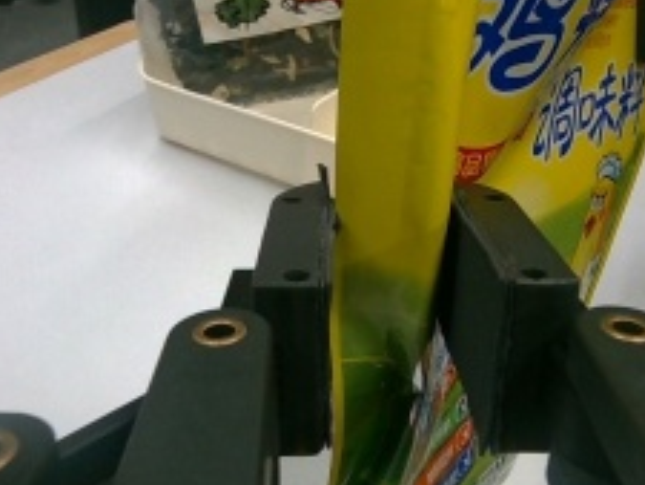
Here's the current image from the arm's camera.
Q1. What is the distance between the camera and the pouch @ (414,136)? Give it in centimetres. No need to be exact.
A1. approximately 9 centimetres

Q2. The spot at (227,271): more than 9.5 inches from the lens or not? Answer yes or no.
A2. yes

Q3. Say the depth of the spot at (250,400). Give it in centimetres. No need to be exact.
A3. approximately 6 centimetres

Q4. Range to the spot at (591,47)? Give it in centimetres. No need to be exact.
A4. approximately 14 centimetres

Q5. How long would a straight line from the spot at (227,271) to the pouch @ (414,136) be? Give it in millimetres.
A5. approximately 263 millimetres

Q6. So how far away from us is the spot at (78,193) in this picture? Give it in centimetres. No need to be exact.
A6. approximately 39 centimetres

